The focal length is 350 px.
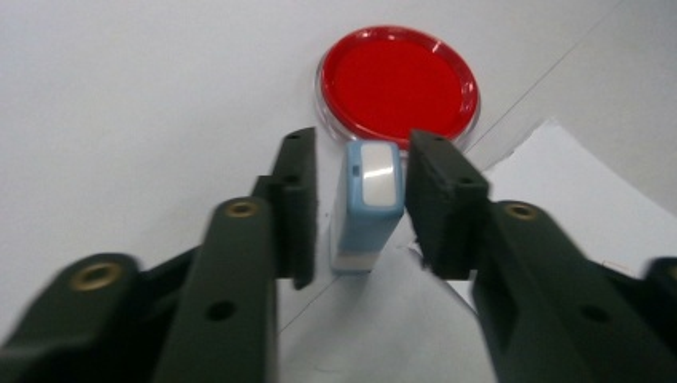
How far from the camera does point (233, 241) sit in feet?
0.213

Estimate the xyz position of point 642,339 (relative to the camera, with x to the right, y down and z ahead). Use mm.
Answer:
(42, 20, 47)

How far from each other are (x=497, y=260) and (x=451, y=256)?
0.013m

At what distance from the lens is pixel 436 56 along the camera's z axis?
0.175 metres

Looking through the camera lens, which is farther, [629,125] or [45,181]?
[629,125]

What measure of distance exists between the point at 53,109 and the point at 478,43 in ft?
0.716

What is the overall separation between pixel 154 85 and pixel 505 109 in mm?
175

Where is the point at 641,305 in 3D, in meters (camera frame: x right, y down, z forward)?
(0.054, 0.020, 0.061)

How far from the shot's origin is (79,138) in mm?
147

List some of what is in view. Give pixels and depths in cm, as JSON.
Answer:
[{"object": "stamp", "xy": [364, 206], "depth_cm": 8.5}]

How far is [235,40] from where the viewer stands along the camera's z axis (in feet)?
0.595

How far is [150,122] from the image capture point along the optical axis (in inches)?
6.05

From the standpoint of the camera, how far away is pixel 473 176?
78 mm

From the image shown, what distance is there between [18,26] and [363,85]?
0.563 ft

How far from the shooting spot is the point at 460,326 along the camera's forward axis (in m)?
0.129

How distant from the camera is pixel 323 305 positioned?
127 millimetres

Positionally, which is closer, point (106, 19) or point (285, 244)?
point (285, 244)
